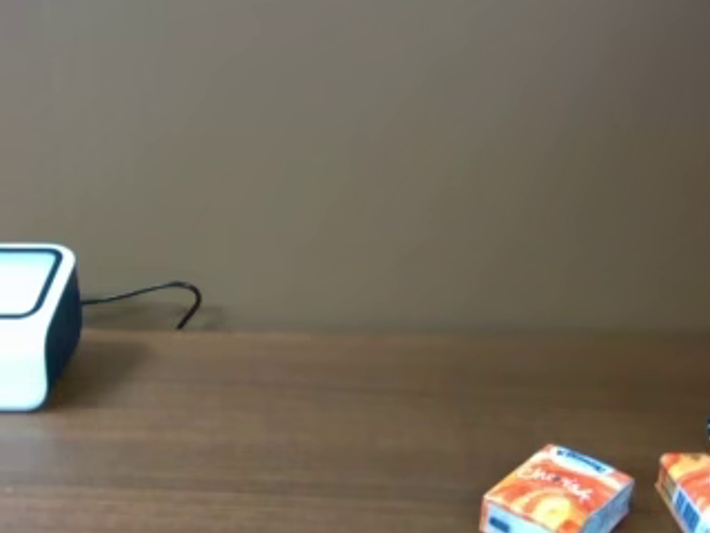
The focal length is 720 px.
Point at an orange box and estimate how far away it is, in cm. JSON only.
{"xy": [555, 509], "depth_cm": 36.5}
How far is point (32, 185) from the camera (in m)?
0.60
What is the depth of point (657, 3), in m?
0.53
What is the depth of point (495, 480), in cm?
43.7
